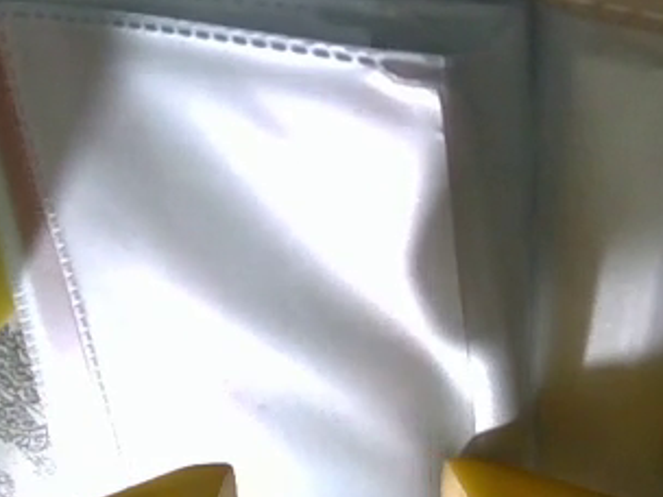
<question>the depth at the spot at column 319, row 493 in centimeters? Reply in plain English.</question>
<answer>Around 11.1 centimetres.</answer>
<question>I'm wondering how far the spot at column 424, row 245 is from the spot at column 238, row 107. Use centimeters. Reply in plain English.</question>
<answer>Estimated: 2.3 centimetres.</answer>
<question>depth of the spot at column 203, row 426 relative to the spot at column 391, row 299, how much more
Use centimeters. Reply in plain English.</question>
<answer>The gap is 3.0 centimetres.</answer>
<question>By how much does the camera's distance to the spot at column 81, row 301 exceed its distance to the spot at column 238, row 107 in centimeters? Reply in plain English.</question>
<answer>Just about 3.3 centimetres.</answer>
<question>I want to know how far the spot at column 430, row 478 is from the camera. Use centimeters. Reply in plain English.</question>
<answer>Depth: 10.0 centimetres.</answer>
